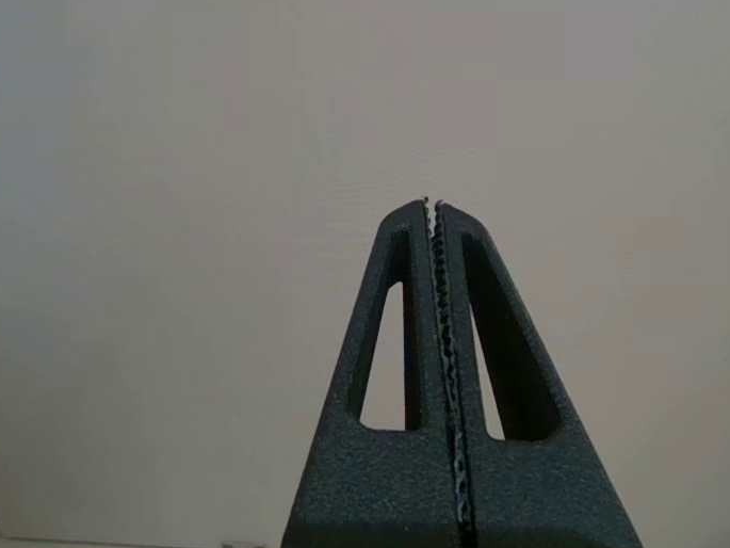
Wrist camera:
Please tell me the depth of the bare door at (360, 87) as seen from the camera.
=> 19 in
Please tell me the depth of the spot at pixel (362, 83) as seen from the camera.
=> 18 in
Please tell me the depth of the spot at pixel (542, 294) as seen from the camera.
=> 22 in
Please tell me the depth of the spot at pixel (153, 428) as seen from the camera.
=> 28 in
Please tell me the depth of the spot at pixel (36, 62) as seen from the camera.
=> 19 in
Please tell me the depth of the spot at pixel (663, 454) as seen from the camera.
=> 26 in
